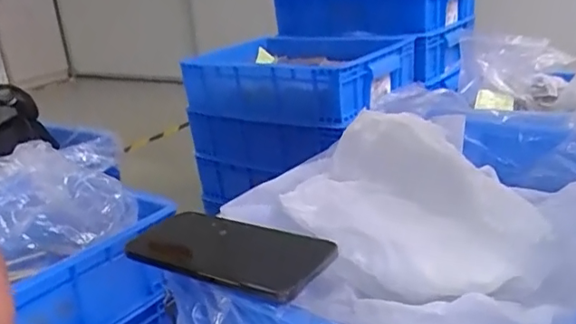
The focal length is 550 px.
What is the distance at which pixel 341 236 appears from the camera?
43.9cm

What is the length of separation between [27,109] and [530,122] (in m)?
1.212

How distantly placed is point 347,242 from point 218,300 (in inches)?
4.53

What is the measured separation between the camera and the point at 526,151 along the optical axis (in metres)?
0.606

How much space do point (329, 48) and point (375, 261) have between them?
36.60 inches

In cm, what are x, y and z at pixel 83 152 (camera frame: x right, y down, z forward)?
(-51.2, -2.4, 138.0)

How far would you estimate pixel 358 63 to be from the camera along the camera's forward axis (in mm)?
965

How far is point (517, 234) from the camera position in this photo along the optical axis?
1.405 feet

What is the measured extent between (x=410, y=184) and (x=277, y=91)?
0.615 meters

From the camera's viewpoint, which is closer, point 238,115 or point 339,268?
point 339,268

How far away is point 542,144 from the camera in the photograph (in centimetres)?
59.0

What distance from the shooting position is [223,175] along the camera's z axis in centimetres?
119.3

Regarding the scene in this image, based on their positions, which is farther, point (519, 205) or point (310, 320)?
point (519, 205)

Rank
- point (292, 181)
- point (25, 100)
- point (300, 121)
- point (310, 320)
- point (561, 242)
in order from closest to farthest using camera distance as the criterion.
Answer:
point (310, 320), point (561, 242), point (292, 181), point (300, 121), point (25, 100)

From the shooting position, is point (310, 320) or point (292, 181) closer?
point (310, 320)

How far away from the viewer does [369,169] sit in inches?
20.79

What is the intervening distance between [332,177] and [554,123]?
245mm

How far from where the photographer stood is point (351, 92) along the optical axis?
104.5 centimetres

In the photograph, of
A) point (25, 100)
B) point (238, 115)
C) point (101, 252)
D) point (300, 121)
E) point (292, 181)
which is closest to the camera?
point (292, 181)

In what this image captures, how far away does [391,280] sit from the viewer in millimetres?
447

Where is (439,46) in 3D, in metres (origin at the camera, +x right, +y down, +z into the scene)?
(0.317, -0.241, 1.150)

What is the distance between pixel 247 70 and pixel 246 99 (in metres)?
0.062

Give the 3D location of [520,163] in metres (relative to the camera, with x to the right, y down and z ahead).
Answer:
(0.261, 0.002, 0.620)
